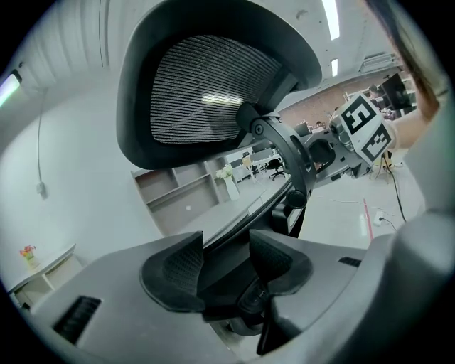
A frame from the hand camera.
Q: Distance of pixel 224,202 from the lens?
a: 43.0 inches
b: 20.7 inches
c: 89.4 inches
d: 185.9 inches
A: a
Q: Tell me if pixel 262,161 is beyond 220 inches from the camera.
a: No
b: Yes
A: a
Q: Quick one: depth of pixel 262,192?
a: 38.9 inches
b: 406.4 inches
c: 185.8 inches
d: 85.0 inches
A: a
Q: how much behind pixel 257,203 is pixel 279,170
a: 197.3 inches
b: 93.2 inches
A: b
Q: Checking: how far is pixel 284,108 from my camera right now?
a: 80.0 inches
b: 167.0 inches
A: b
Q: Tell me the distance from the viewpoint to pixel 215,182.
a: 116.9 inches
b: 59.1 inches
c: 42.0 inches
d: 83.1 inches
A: c
